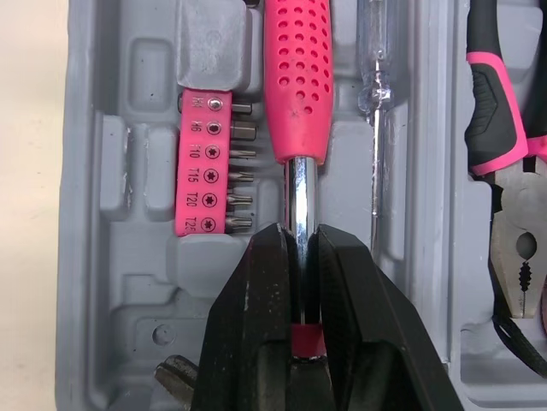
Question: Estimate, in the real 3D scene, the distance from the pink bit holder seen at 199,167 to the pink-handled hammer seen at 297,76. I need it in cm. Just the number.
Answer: 4.2

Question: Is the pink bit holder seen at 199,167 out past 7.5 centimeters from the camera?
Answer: Yes.

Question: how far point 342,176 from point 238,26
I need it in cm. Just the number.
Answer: 6.1

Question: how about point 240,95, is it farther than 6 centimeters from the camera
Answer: Yes.

